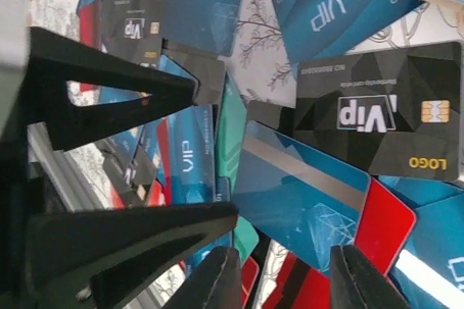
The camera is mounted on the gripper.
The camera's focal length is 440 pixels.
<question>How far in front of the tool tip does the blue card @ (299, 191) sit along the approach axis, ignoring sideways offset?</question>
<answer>~11 centimetres</answer>
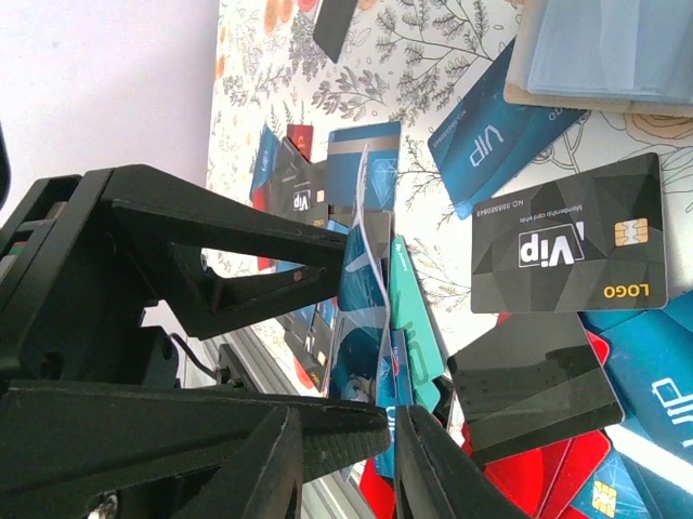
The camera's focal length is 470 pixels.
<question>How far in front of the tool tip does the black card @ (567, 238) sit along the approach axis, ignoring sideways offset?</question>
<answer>~10 centimetres</answer>
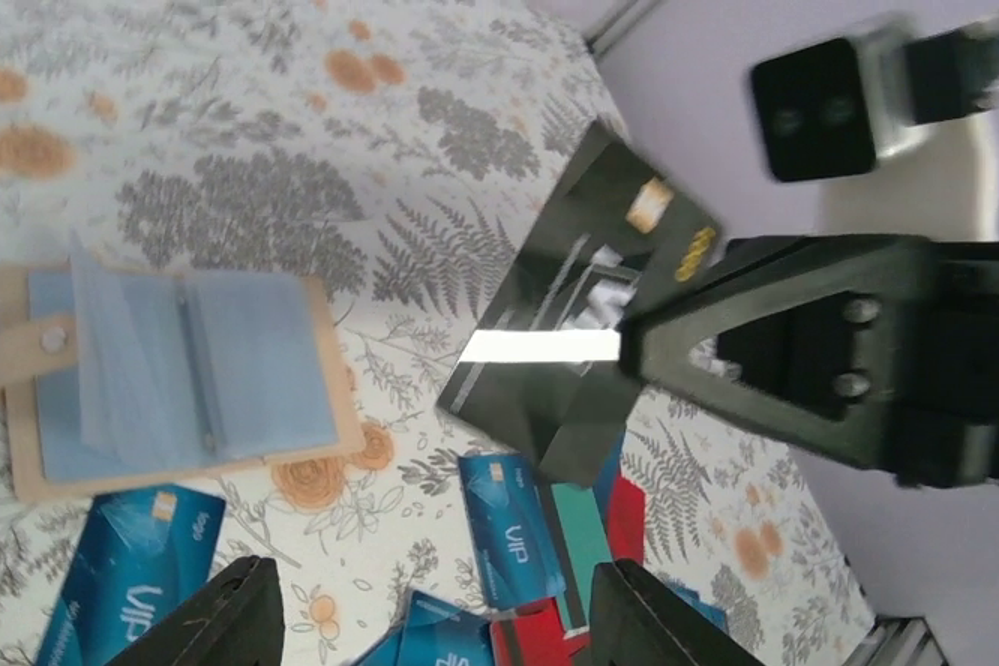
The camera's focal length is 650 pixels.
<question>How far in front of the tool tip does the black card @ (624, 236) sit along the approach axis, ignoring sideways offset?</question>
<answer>~10 centimetres</answer>
